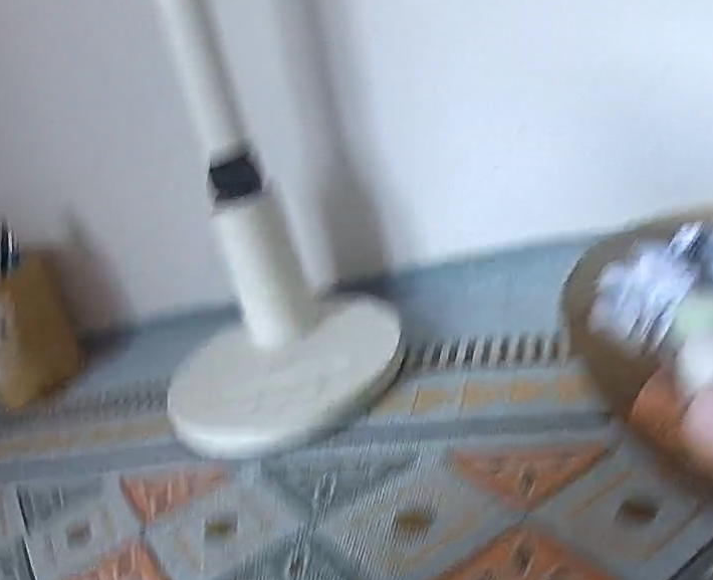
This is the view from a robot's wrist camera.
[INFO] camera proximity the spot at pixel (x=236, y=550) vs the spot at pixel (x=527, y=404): the spot at pixel (x=236, y=550)
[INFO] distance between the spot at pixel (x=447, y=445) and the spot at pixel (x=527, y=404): 5cm
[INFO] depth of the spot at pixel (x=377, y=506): 28cm
